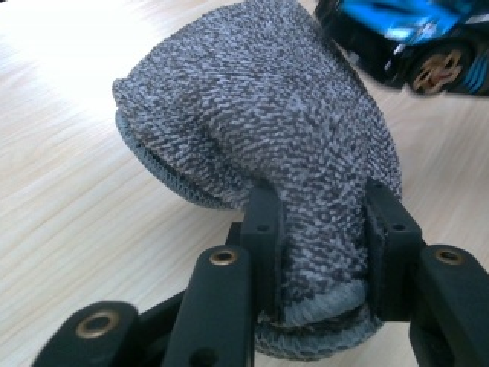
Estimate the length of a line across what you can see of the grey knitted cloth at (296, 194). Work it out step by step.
True size ≈ 10.9 cm
Edge pixels: (188, 24), (379, 325)
Size in pixels = √((379 - 188)² + (325 - 24)²) = 356 px
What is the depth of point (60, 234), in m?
0.19
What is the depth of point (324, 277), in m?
0.08
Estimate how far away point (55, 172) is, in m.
0.21
